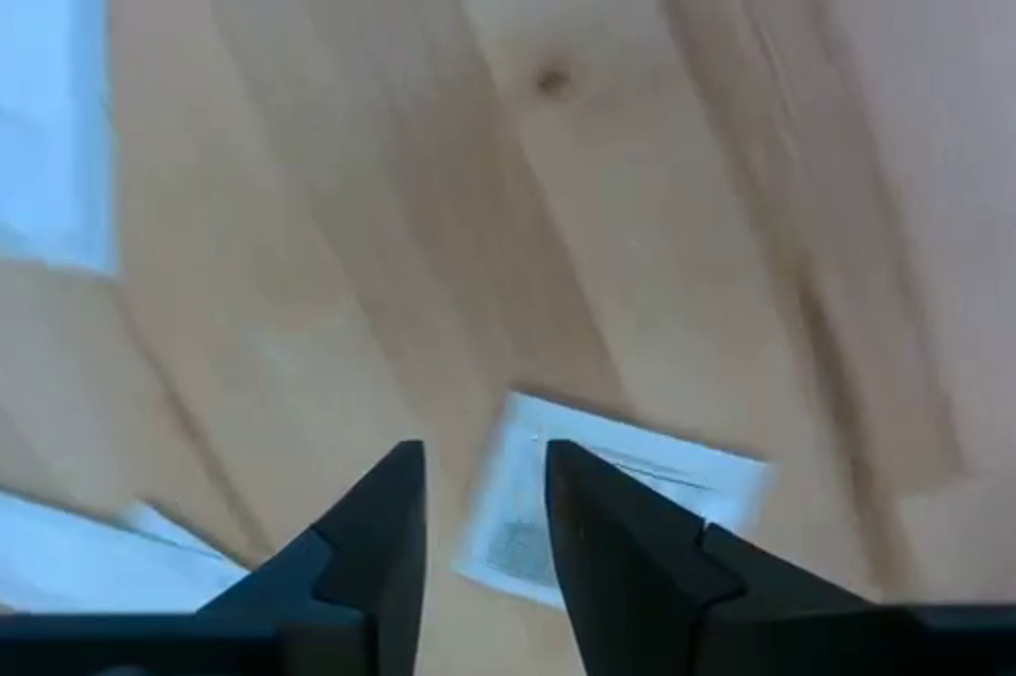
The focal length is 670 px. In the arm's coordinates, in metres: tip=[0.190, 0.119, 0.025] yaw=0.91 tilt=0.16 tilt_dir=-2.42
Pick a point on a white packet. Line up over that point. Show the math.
White packet: pixel (518, 501)
Spot straight below the gripper: (511, 397)
Offset right in the image ~ 0.002 m
Offset up in the image ~ -0.026 m
Image right, in the arm's axes = (cos(yaw), sin(yaw)) = (cos(0.91), sin(0.91)) = (0.614, 0.790)
Image up, in the arm's axes = (-sin(yaw), cos(yaw)) = (-0.790, 0.614)
Move = offset right * image right + offset up * image up = 0.002 * (0.614, 0.790) + (-0.026) * (-0.790, 0.614) = (0.022, -0.014) m
New position = tip + move = (0.190, 0.119) + (0.022, -0.014) = (0.212, 0.105) m
Length of the move = sqrt(0.022**2 + (-0.014)**2) = 0.026 m
Lined up to begin with (within 0.02 m)? 0.026 >= 0.02, so no
